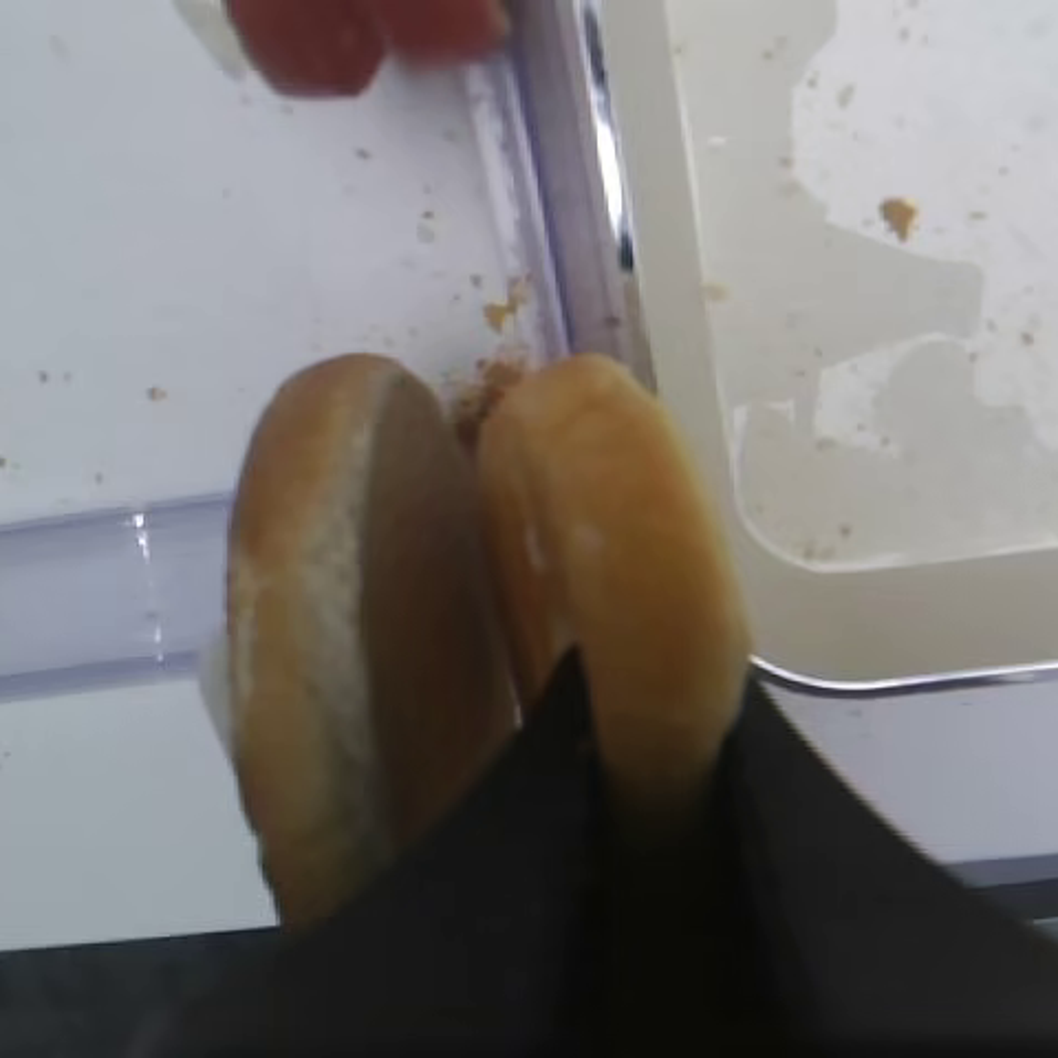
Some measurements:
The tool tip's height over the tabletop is 7.6cm.
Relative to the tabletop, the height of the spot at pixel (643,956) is 10.1cm.
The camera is 17.7cm above the tabletop.
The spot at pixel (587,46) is 0.0cm above the tabletop.
